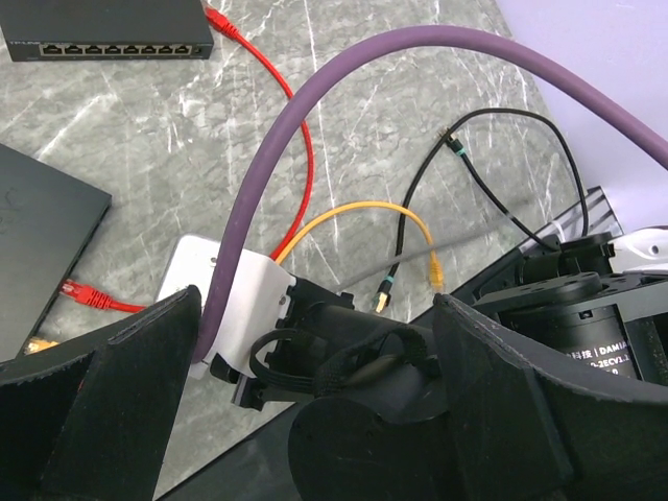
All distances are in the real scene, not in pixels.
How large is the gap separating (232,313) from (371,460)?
0.088 m

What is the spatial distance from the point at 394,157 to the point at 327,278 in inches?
6.98

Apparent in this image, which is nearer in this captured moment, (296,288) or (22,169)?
(296,288)

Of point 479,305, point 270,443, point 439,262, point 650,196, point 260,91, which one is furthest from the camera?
point 650,196

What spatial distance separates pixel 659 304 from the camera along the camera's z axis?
0.499 feet

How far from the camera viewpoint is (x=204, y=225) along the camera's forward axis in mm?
359

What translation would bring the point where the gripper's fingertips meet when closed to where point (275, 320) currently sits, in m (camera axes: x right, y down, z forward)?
(-0.026, 0.019, 0.074)

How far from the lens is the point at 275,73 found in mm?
426

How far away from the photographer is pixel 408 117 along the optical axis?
0.512 m

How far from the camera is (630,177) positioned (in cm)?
65.8

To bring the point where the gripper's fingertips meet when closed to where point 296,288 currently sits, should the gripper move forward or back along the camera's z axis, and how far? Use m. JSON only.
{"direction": "forward", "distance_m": 0.088}

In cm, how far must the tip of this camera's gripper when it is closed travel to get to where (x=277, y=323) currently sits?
8.4

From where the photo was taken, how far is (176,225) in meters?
0.348

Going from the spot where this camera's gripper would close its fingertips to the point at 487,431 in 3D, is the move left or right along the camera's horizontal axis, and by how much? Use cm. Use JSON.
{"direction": "right", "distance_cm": 4.3}

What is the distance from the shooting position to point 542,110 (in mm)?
668

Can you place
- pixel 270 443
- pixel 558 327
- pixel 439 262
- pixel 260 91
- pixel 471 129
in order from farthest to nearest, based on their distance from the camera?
pixel 471 129
pixel 439 262
pixel 260 91
pixel 270 443
pixel 558 327

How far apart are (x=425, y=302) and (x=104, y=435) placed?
1.323ft

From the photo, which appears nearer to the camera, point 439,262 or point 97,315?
point 97,315

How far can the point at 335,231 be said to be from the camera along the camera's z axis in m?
0.423

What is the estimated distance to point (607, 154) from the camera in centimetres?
66.5

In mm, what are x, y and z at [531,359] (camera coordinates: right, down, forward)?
(42, 23, 86)

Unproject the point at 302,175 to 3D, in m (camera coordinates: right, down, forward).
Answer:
(-0.031, -0.079, 0.418)

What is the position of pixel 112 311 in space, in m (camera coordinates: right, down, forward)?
(-0.169, 0.045, 0.311)

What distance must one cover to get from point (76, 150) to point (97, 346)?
0.297 meters

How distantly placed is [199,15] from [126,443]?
0.392 meters

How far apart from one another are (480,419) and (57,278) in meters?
0.287

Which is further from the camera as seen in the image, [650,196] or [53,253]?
[650,196]
